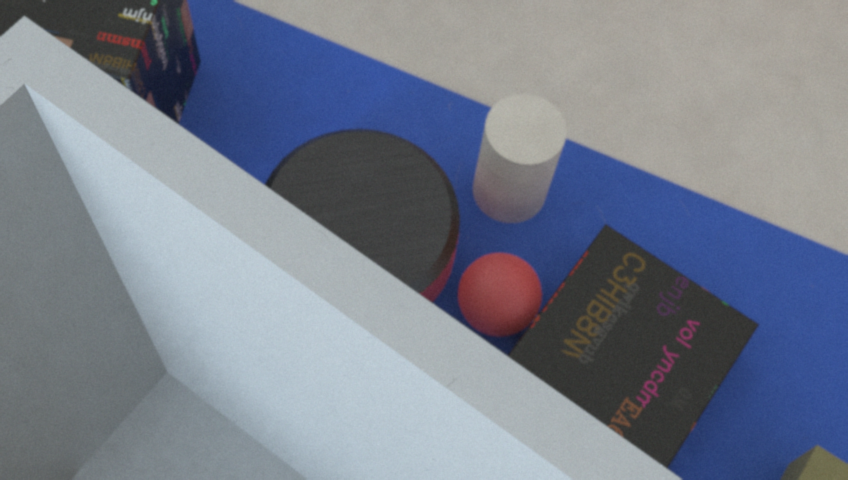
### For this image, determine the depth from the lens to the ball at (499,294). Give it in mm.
It's about 446 millimetres away.

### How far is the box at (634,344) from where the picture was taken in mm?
Maybe 445 millimetres.

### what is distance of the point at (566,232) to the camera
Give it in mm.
Somewhere near 497 millimetres.

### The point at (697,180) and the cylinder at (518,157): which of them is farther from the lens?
The point at (697,180) is more distant.

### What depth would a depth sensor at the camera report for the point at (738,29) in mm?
1533 millimetres, roughly.

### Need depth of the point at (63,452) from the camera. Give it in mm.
It's about 413 millimetres away.

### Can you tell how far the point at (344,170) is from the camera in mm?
Estimated at 465 millimetres.

